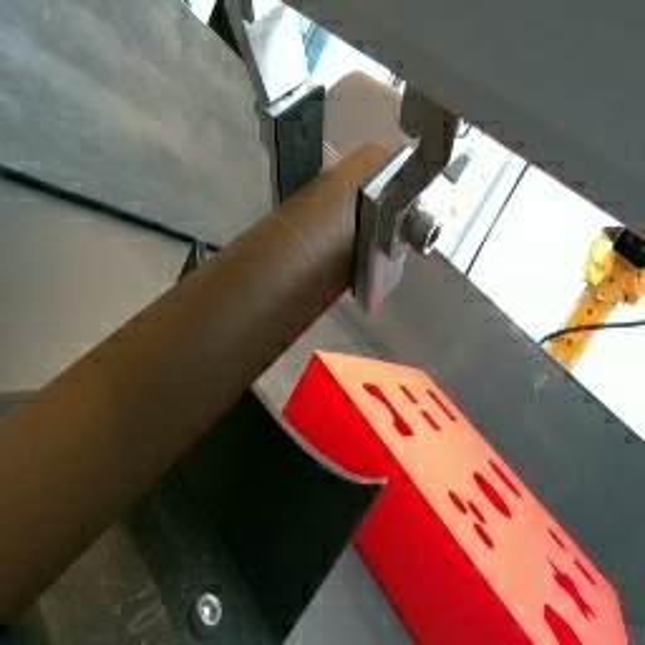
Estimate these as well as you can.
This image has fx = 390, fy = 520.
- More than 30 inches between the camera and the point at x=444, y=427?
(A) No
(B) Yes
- (A) No
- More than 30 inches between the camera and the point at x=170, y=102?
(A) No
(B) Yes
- (A) No
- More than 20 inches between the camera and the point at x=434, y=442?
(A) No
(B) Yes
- (A) No
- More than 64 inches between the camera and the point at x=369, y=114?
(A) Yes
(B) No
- (B) No
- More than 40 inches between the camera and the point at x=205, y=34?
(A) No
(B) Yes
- (A) No
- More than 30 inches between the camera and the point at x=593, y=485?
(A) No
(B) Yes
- (A) No
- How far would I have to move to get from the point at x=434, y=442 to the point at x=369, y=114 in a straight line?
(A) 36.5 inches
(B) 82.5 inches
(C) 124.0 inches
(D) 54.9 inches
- (A) 36.5 inches
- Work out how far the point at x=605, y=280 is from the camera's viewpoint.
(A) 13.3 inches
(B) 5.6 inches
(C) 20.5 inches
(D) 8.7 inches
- (C) 20.5 inches
